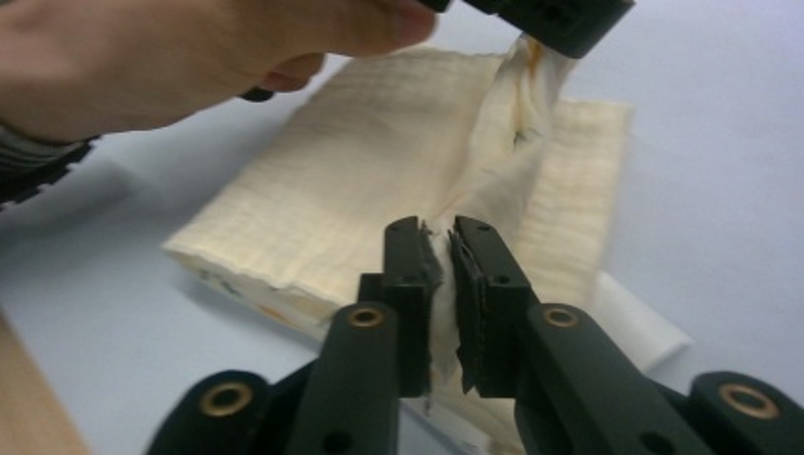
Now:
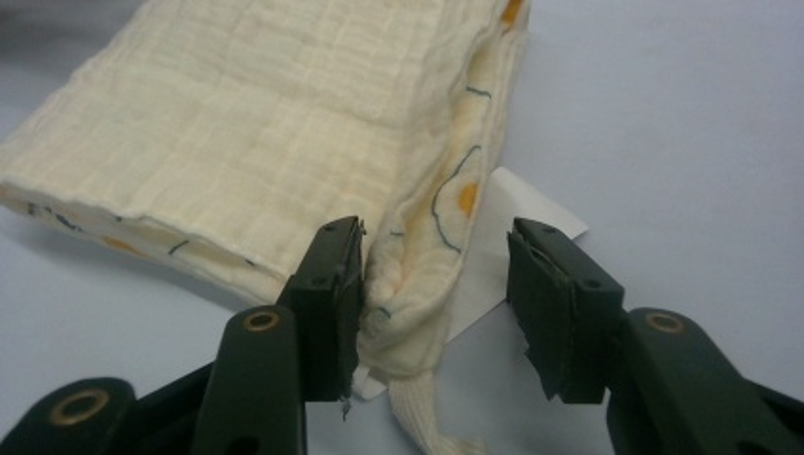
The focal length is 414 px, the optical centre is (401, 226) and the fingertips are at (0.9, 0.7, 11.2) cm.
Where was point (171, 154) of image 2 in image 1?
[311, 236]
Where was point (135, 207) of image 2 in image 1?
[286, 278]
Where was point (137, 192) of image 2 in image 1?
[288, 266]
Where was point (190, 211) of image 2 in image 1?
[324, 280]
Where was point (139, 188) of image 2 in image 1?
[290, 263]
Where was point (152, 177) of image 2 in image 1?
[299, 253]
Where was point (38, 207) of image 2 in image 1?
[209, 273]
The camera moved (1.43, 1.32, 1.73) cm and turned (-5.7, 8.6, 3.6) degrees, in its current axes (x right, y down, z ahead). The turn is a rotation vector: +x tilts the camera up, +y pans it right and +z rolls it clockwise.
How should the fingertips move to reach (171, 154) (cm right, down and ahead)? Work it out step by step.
Same point in image 1: (311, 236)
Lens distortion: small
With the camera's turn undone = (311, 236) rotated by (5.7, -8.6, -3.6) degrees = (242, 202)
Parallax in x = 242 - 171 = 71 px
Pixels from centre = 242 - 401 = -159 px
Depth = (focal length * move right - pixels from centre * move ahead) / parallax = (414 * 1.43 - (-159) * 1.73) / 71 = (592.02 - (-275.07)) / 71 = 867.09 / 71 = 12.2 cm
Right of the camera = (x - centre x) * depth / focal length = (171 - 401) * 12.2 / 414 = -6.8 cm
Down from the camera = (y - centre y) * depth / focal length = (154 - 226) * 12.2 / 414 = -2.1 cm
From the fingertips = (right, down, depth) - fingertips = (-6.8, -2.1, 12.2) - (0.9, 0.7, 11.2) = (-7.7, -2.8, 1.0) cm
Would closing now pinch that exact spot? no
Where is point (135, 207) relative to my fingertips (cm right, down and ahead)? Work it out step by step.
Same point in image 1: (286, 278)
Lens distortion: small
With the camera's turn undone = (286, 278) rotated by (5.7, -8.6, -3.6) degrees = (219, 248)
Parallax in x = 219 - 135 = 84 px
Pixels from centre = 219 - 401 = -182 px
Depth = (focal length * move right - pixels from centre * move ahead) / parallax = (414 * 1.43 - (-182) * 1.73) / 84 = (592.02 - (-314.86)) / 84 = 906.88 / 84 = 10.8 cm
Right of the camera = (x - centre x) * depth / focal length = (135 - 401) * 10.8 / 414 = -6.9 cm
Down from the camera = (y - centre y) * depth / focal length = (207 - 226) * 10.8 / 414 = -0.5 cm
From the fingertips = (right, down, depth) - fingertips = (-6.9, -0.5, 10.8) - (0.9, 0.7, 11.2) = (-7.8, -1.2, -0.4) cm
Would closing now pinch that exact spot? no
